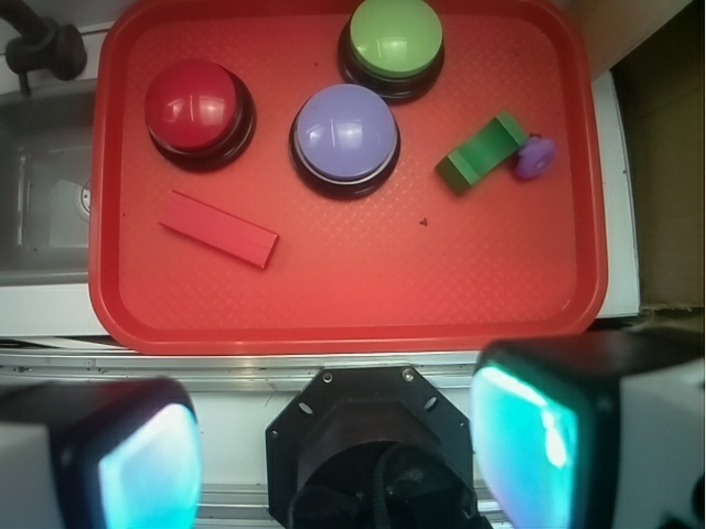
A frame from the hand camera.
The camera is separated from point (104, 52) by 289 millimeters.
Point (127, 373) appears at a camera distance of 287 millimeters.
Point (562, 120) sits 295 millimeters from the camera.
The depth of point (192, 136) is 266 millimeters.
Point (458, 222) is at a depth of 292 millimeters.
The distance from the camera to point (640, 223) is 297 millimeters.
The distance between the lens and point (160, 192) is 292 millimeters.
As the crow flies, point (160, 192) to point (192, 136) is 57 millimeters.
